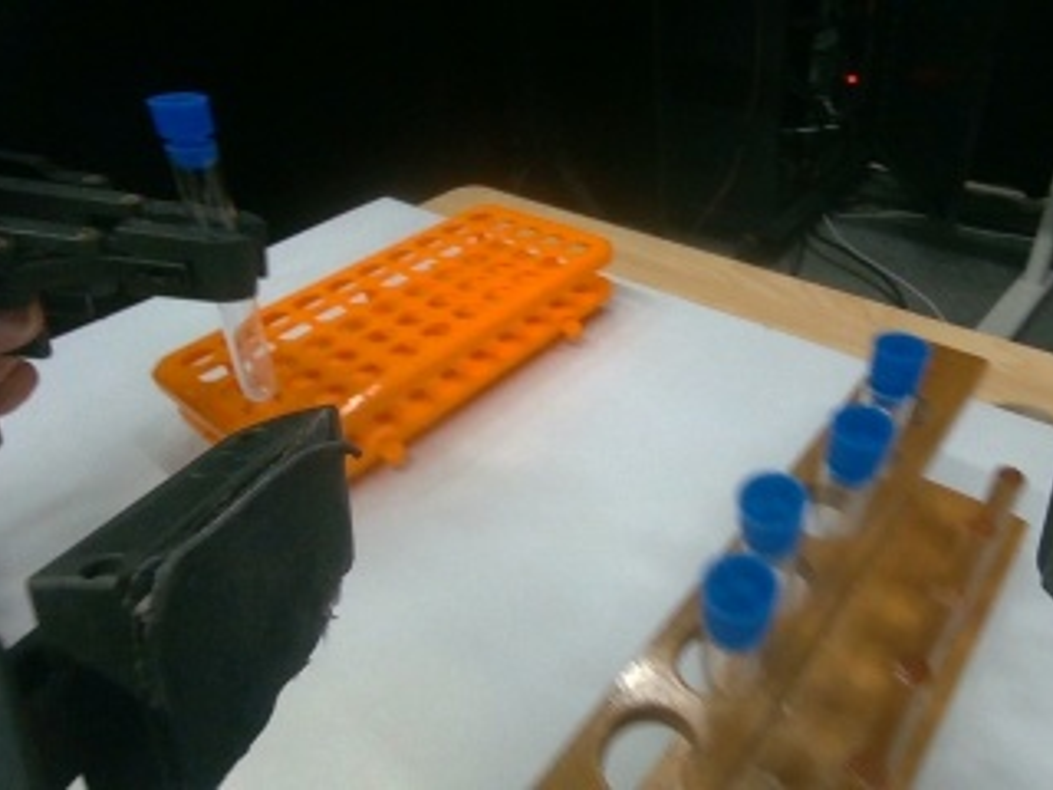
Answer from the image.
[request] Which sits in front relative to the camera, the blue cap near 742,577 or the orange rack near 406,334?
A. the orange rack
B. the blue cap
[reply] B
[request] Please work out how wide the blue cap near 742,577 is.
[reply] 1.5 cm
